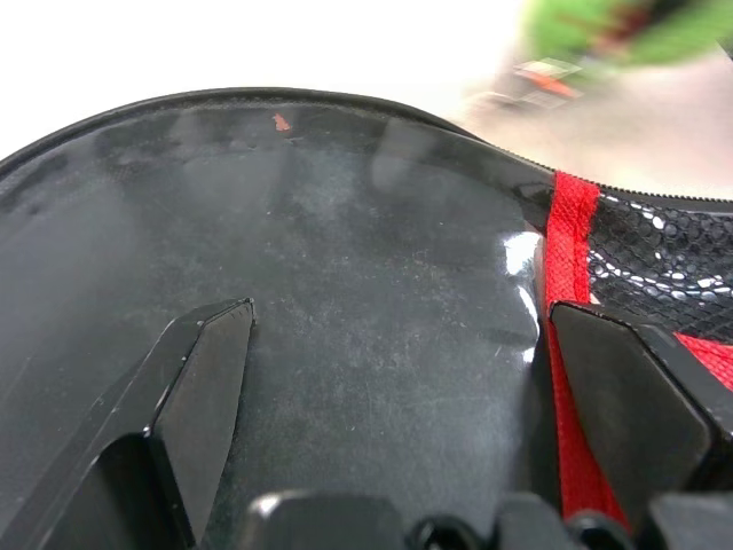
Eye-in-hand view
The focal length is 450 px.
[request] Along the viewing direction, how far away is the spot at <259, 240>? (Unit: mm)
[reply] 119
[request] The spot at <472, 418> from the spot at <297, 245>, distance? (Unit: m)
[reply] 0.060
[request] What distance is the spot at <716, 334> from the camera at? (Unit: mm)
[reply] 102
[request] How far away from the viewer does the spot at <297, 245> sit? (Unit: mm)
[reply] 118
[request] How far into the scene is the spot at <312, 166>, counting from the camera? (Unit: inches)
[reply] 5.2
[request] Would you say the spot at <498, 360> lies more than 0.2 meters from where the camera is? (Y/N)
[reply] N.
